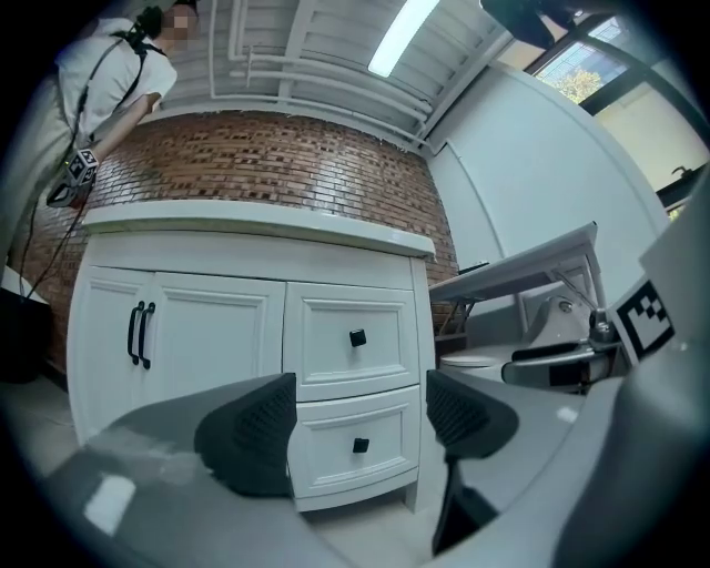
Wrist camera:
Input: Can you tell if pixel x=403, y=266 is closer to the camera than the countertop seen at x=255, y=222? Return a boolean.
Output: false
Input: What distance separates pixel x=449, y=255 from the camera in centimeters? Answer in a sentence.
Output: Judging by eye, pixel x=449, y=255 is 116.8 centimeters from the camera.
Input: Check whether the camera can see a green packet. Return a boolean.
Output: false
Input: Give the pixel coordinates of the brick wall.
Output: x=279, y=168
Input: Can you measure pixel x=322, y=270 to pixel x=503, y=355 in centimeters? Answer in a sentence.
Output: As the crow flies, pixel x=322, y=270 to pixel x=503, y=355 is 62.5 centimeters.
